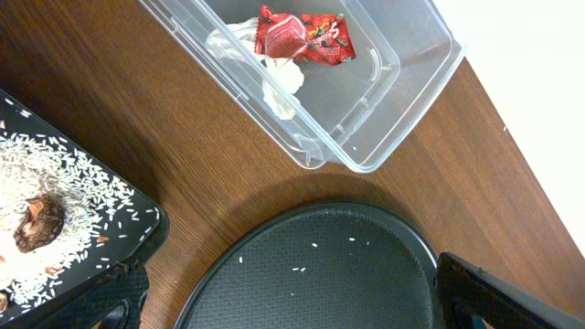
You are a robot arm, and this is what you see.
Measured against the claw, the black tray near (31, 124) lies left.
In the tool frame, the red wrapper's up/down displacement from the approach line is 0.06 m up.
The left/right gap between the gripper fingers and the red wrapper measures 0.01 m to the right.
For the fingertips to be even with the red wrapper, the arm must advance 0.26 m.
